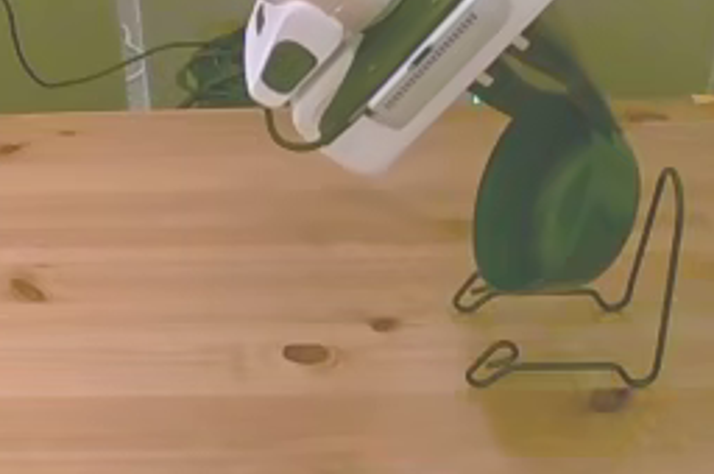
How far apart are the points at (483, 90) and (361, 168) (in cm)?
7.9
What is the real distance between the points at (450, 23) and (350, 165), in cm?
10.0
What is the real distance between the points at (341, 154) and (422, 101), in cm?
5.3
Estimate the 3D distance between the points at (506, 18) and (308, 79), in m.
0.104
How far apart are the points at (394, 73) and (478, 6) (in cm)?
5.5
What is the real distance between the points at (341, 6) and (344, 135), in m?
0.097
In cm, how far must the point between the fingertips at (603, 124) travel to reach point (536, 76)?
6.3
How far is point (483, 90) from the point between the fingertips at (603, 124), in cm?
8.2
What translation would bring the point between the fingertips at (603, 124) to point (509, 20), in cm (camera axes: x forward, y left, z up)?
-6.6, 6.9, 4.8
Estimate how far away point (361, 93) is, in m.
0.585
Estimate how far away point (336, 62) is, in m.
0.557
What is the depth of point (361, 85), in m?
0.582
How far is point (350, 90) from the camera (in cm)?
58.4
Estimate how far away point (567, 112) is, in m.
0.603
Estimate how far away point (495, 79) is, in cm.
58.7
